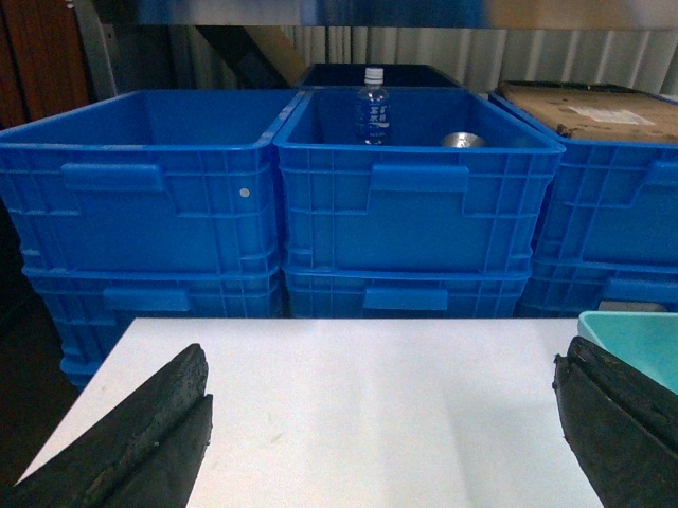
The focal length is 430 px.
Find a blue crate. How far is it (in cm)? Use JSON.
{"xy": [413, 205], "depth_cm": 48.5}
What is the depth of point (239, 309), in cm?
53.8
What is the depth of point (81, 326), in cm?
55.1
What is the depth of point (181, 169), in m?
0.44
